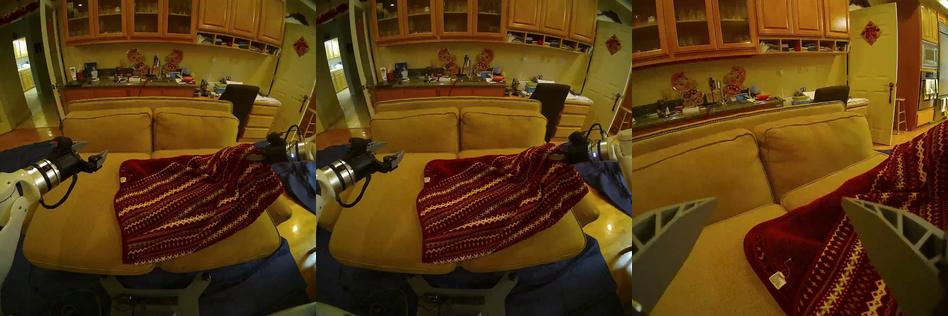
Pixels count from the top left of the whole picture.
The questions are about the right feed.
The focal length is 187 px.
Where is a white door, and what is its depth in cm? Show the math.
Pixel: (877, 69)
Endpoints: (848, 73), (897, 74)
Span in the image = sqrt((897 - 848)^2 + (74 - 73)^2) = 49 px
Actual span: about 70.9 cm
Distance from the camera = focal length * actual span / span in the image = 187 * 70.9 / 49 = 270.6 cm
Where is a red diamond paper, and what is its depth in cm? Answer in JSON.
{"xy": [870, 33], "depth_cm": 239.4}
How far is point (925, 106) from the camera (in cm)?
315.0
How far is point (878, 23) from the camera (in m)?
2.277
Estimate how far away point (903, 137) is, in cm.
292.0
